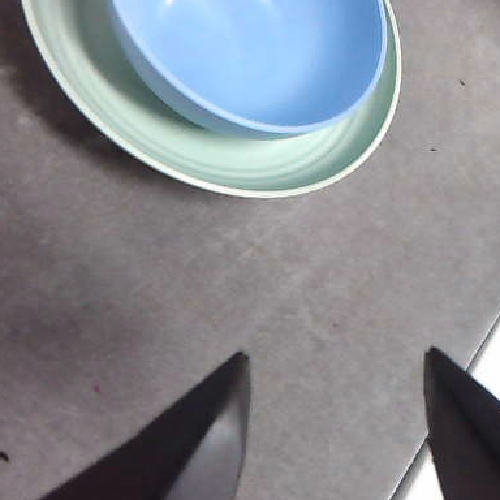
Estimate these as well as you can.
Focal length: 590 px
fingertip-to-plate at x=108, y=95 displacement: Left 12.4 centimeters, up 2.5 centimeters, forward 21.5 centimeters.
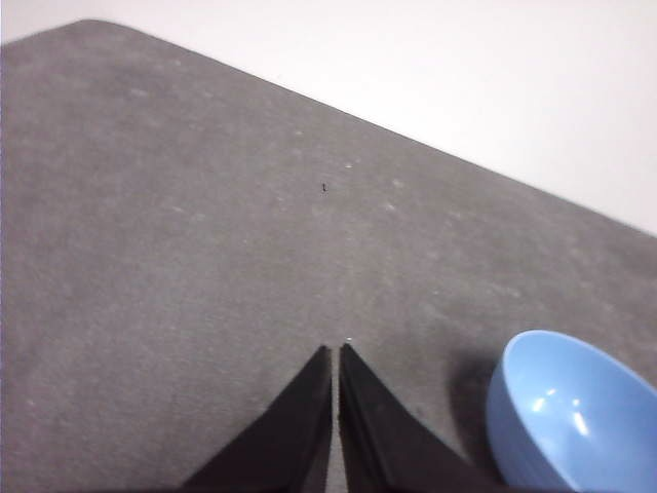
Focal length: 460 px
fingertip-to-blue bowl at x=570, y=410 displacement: Right 15.4 centimeters, down 13.9 centimeters, forward 14.8 centimeters.
